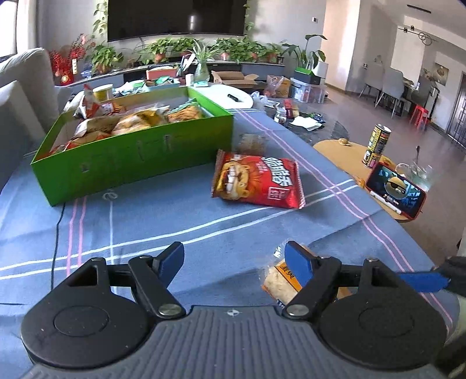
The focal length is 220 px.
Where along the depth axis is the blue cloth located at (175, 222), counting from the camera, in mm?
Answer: around 201 millimetres
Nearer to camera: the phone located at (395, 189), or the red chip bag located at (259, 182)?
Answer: the red chip bag
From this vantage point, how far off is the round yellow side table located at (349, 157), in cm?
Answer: around 54.2 centimetres
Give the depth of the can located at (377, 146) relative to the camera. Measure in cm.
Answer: around 47.0 centimetres
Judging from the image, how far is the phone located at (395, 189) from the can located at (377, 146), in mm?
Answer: around 147 millimetres
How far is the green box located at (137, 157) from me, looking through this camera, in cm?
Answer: around 22.8 centimetres
